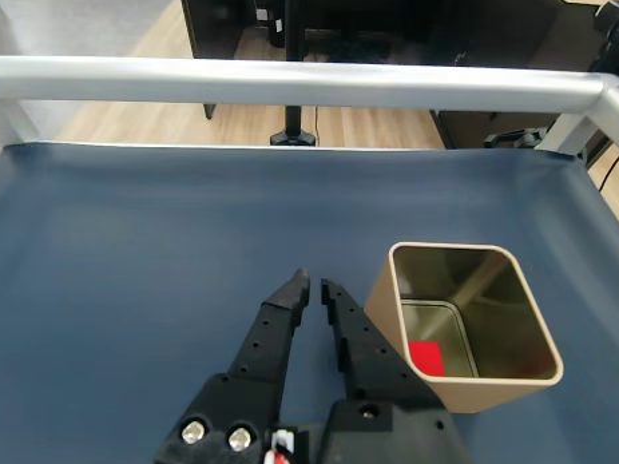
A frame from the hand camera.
**Question:** Given 0.6 m, is the surface at (257, 273) nearer the camera than that?
[A] Yes [B] No
**Answer:** A

**Question:** Given 0.2 m, is the surface at (143, 313) nearer the camera than that?
[A] No [B] Yes
**Answer:** A

**Question:** Given 0.11 m, is the surface at (169, 244) nearer the camera than that?
[A] No [B] Yes
**Answer:** A

**Question:** Given 0.1 m, is the surface at (432, 182) nearer the camera than that?
[A] No [B] Yes
**Answer:** A

**Question:** Given 0.6 m, is the surface at (309, 197) nearer the camera than that?
[A] No [B] Yes
**Answer:** B

**Question:** Given 0.14 m, is the surface at (459, 92) nearer the camera than that?
[A] Yes [B] No
**Answer:** B

**Question:** Estimate the camera's range to the surface at (66, 189).
[A] 0.53 m [B] 0.30 m
**Answer:** B

**Question:** Compute the norm of the vector from the surface at (169, 244) to the surface at (66, 189).
[A] 0.06 m [B] 0.03 m [C] 0.12 m [D] 0.01 m
**Answer:** C

